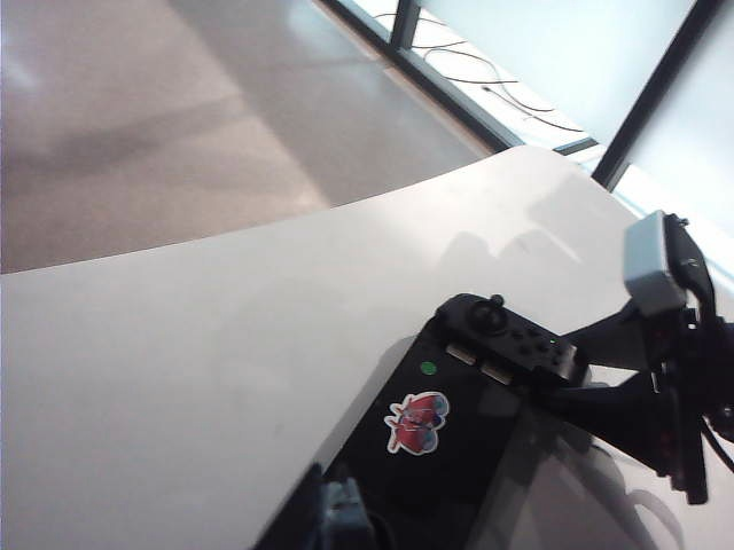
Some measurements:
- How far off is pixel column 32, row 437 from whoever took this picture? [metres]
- about 0.285 m
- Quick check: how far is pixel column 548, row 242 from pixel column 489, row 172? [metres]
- about 0.106 m
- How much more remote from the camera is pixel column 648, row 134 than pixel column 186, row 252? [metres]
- about 1.023 m
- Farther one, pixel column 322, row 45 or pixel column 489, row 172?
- pixel column 322, row 45
